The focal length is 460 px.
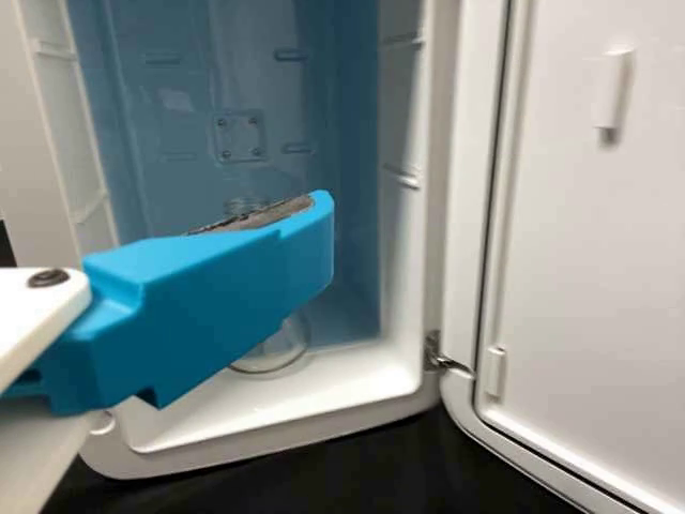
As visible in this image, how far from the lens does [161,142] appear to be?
0.431 m

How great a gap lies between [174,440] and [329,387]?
0.117 meters

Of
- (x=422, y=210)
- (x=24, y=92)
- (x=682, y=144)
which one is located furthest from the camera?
(x=422, y=210)

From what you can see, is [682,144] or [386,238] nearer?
[682,144]

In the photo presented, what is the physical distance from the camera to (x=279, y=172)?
0.468 metres

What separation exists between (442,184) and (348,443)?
20.2 centimetres

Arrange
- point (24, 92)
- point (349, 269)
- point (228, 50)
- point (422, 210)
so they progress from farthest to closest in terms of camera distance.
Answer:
point (349, 269) > point (228, 50) > point (422, 210) > point (24, 92)

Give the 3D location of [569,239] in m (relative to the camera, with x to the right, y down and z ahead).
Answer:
(0.124, -0.010, 0.252)

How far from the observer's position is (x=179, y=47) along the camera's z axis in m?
0.410

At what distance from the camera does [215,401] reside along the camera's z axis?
363mm

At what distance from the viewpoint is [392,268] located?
38.1 centimetres

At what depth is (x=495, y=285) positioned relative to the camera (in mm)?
291

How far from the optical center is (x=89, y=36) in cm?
37.0

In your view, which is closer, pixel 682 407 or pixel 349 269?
pixel 682 407

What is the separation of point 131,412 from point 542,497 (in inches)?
10.76

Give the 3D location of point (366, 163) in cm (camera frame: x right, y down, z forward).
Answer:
(2.5, -8.2, 40.4)

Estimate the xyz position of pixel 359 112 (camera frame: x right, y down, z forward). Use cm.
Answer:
(1.8, -12.6, 40.4)

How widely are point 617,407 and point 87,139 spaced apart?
35.1 cm

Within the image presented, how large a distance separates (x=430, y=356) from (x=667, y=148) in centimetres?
20.1

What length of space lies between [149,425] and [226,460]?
0.060 meters

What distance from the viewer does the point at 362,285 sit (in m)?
0.471

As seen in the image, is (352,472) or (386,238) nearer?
(352,472)

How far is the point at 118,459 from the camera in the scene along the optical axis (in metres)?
0.315
